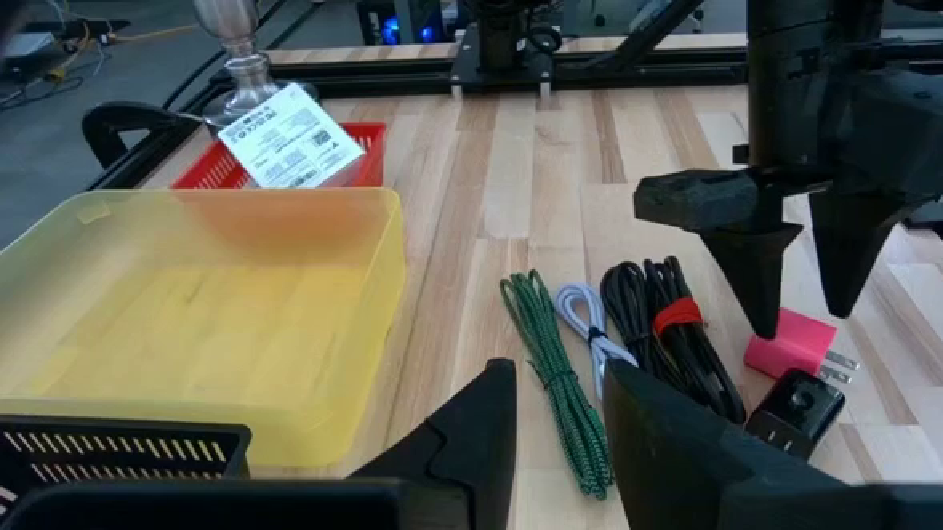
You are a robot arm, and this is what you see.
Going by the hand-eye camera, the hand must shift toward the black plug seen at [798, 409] down.
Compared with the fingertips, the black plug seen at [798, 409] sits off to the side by 13 cm to the right.
